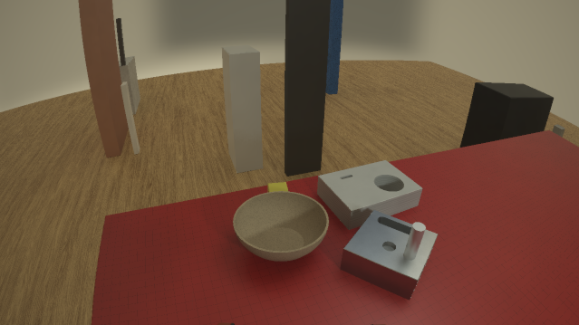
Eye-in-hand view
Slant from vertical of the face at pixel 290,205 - 29 degrees
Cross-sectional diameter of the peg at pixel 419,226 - 1.3 centimeters
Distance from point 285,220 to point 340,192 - 7.5 centimeters
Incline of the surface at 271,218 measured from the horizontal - 45 degrees
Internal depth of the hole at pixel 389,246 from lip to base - 0.6 centimeters
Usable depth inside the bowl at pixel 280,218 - 3.4 centimeters
